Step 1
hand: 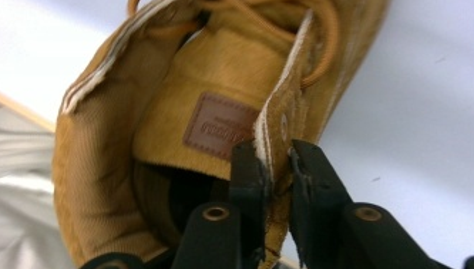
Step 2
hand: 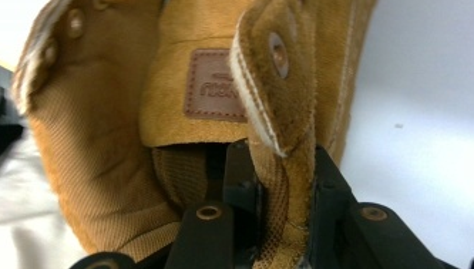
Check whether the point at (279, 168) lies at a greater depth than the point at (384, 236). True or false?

True.

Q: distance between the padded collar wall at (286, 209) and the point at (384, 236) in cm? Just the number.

2.7

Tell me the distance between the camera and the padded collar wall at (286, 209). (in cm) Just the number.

8.4

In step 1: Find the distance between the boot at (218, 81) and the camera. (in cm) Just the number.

17.9

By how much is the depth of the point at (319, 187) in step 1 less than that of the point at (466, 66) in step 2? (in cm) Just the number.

9.6

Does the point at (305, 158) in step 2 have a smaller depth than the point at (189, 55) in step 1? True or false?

True.

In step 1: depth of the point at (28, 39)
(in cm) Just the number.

29.4

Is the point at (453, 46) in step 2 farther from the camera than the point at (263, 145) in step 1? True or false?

True.

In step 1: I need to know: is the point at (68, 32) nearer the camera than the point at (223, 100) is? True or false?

False.

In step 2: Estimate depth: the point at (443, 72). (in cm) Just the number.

18.0

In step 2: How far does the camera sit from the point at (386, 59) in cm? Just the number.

18.9

